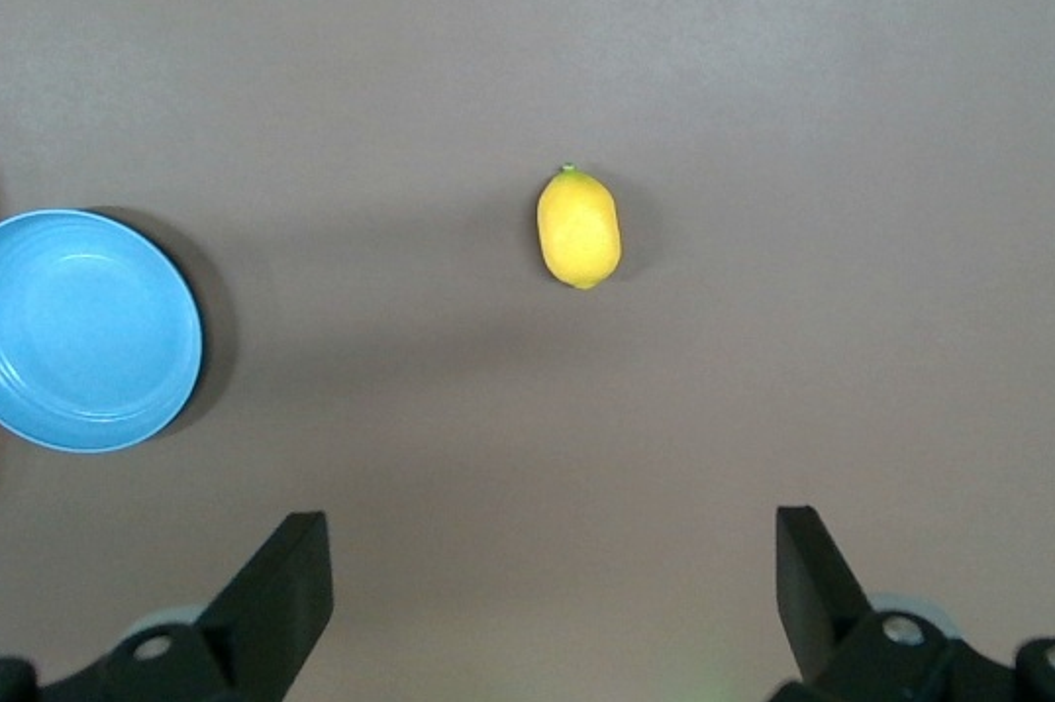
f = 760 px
What's the physical length of the lemon? Answer: ~9.2 centimetres.
9.5 centimetres of clearance, enough for the lemon? Return a boolean. Answer: True
What's the as-the-crow-flies distance from the lemon at (581, 240) to the blue plate at (87, 338)? Answer: ~41.3 centimetres.
Camera-to-lemon range? Answer: ~54.0 centimetres.
